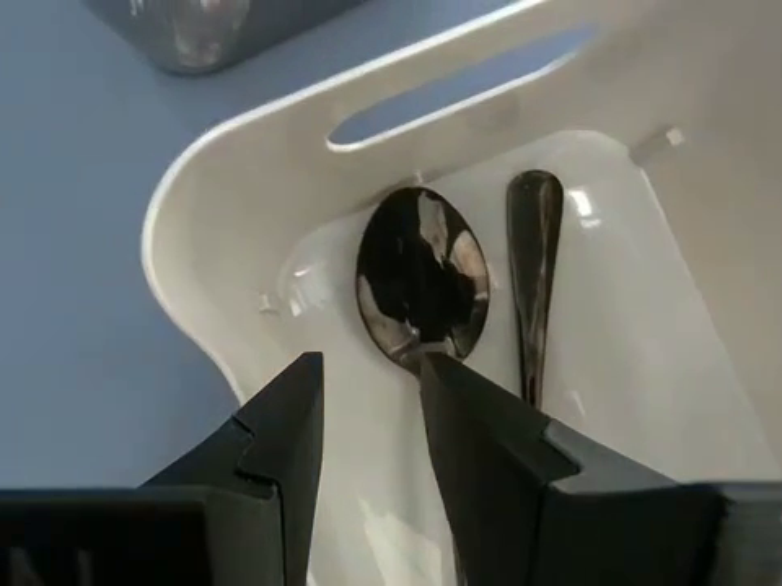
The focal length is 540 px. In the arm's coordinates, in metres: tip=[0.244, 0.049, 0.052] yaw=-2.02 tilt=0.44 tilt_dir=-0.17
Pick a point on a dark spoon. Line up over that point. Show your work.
Dark spoon: at (422, 293)
Where the gripper would land: (392, 367)
Error right in the picture ≈ 0.008 m
Error up in the picture ≈ 0.022 m
Picture right, in the arm's axes = (cos(yaw), sin(yaw)) = (cos(-2.02), sin(-2.02)) = (-0.434, -0.901)
Picture up, in the arm's axes = (-sin(yaw), cos(yaw)) = (0.901, -0.434)
Move = error right * picture right + error up * picture up = 0.008 * (-0.434, -0.901) + 0.022 * (0.901, -0.434) = (0.016, -0.017) m
Goal = tip + move = (0.244, 0.049) + (0.016, -0.017) = (0.260, 0.032) m
Length of the move = sqrt(0.016^2 + (-0.017)^2) = 0.023 m
Lined up to begin with (within 0.02 m)? 0.023 >= 0.02, so no
